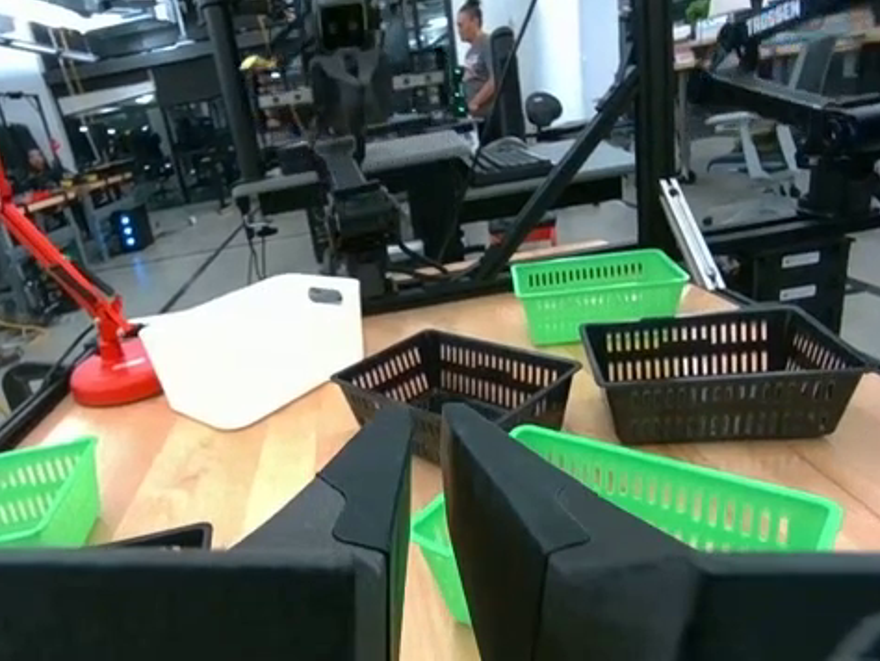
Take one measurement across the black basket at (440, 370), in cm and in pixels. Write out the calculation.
Physical size ≈ 17.3 cm
Opposite edges: (337, 375), (560, 423)
Apparent size = √((560 - 337)² + (423 - 375)²) = 228 px
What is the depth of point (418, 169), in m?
1.072
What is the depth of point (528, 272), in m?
0.643
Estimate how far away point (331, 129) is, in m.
0.542
